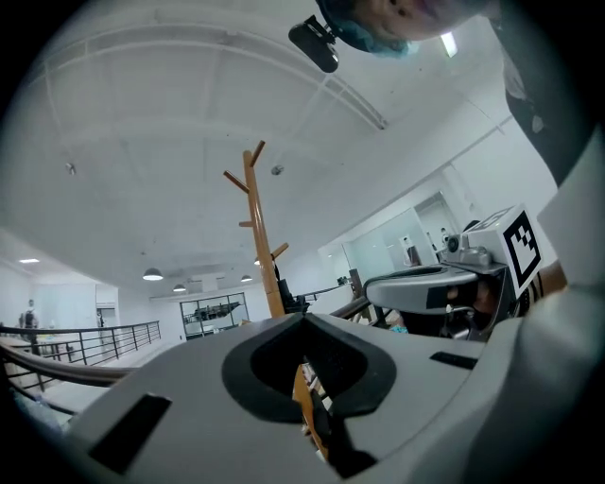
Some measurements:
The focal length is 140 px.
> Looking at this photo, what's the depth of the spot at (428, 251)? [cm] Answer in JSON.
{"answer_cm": 311.4}
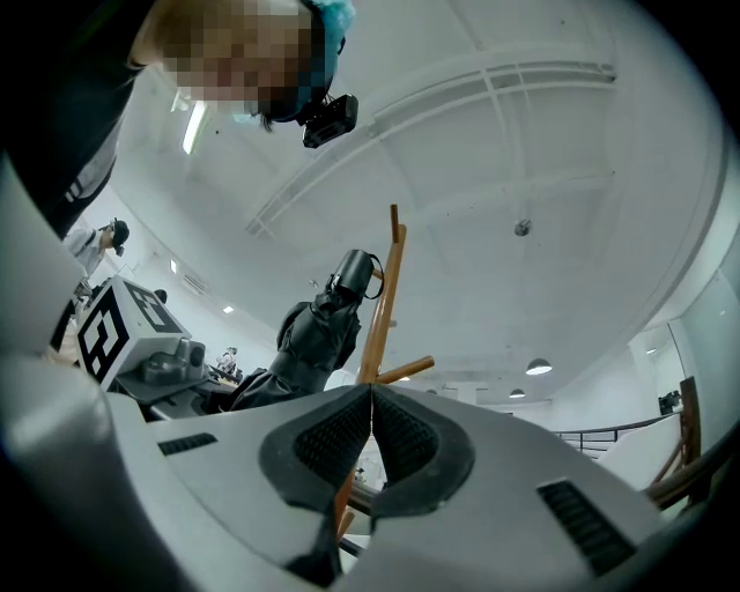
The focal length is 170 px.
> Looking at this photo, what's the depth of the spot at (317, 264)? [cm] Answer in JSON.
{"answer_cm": 356.0}
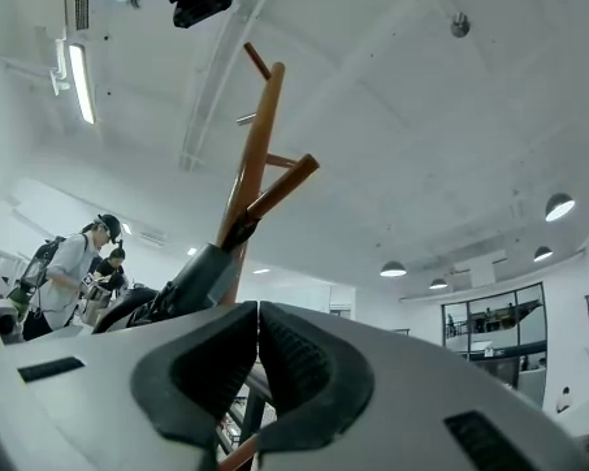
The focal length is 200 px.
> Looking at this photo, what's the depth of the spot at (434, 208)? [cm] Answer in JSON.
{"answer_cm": 387.4}
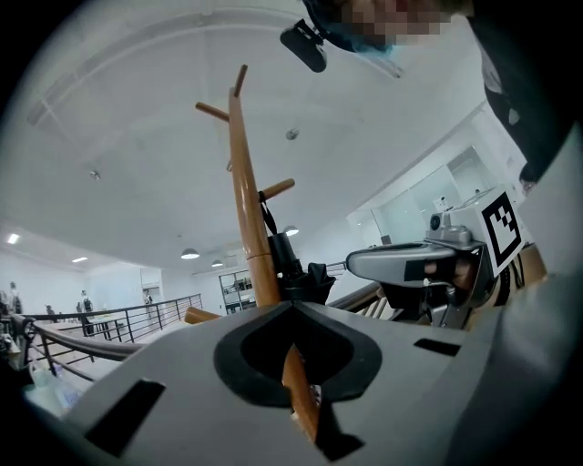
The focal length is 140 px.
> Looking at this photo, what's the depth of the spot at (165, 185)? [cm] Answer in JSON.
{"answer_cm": 235.2}
